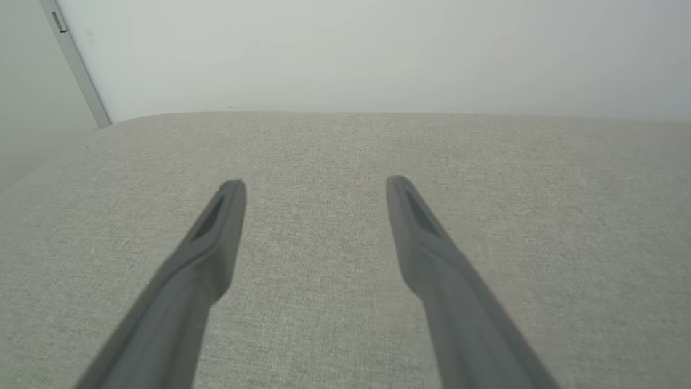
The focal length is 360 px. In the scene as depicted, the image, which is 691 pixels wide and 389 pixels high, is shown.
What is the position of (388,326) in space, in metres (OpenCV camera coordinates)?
(0.023, 0.070, 0.198)

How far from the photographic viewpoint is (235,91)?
2.053ft

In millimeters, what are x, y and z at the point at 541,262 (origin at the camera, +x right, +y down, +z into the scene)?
(119, 41, 223)

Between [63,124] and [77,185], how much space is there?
1.310 ft

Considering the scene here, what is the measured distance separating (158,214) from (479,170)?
0.267 m

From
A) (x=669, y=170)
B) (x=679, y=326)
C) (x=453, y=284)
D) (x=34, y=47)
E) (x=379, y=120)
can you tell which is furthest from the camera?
(x=34, y=47)

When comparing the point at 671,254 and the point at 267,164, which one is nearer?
the point at 671,254

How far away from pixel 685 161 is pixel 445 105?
32.7 centimetres

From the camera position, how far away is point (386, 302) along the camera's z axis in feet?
0.683

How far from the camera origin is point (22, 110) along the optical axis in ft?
1.753

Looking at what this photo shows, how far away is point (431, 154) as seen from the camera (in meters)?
0.330

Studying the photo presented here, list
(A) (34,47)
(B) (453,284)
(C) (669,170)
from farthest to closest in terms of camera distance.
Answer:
(A) (34,47)
(C) (669,170)
(B) (453,284)

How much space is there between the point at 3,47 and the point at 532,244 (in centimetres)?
73.7

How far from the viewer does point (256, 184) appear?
1.000 ft

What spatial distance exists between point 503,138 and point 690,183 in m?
0.144

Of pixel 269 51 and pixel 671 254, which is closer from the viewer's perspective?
pixel 671 254

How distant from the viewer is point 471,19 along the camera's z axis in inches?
19.40

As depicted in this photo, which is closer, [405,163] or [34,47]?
[405,163]

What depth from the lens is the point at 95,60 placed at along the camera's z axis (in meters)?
0.630

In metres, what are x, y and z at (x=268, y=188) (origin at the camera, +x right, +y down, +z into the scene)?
(-0.065, -0.005, 0.298)

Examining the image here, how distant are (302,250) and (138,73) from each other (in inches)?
23.38

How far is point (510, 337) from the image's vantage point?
2.45 inches

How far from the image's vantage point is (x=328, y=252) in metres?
0.239
